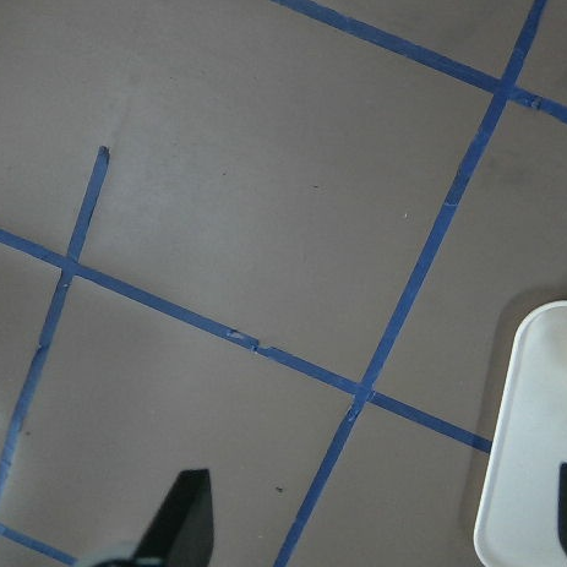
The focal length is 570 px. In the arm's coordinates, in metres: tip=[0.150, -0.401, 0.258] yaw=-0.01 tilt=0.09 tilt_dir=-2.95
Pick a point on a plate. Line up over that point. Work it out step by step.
Plate: at (552, 423)
Where the gripper would land: (389, 305)
Offset right in the picture ≈ 0.120 m
Offset up in the picture ≈ -0.090 m
Picture right, in the arm's axes = (cos(yaw), sin(yaw)) = (cos(-0.01), sin(-0.01)) = (1.000, -0.010)
Picture up, in the arm's axes = (-sin(yaw), cos(yaw)) = (0.010, 1.000)
Move = offset right × picture right + offset up × picture up = 0.120 × (1.000, -0.010) + (-0.090) × (0.010, 1.000) = (0.119, -0.091) m
New position = tip + move = (0.150, -0.401) + (0.119, -0.091) = (0.269, -0.492) m
Distance to move = √(0.119² + (-0.091)²) = 0.150 m
Lined up before the move (within 0.02 m)? 0.150 ≥ 0.02, so no
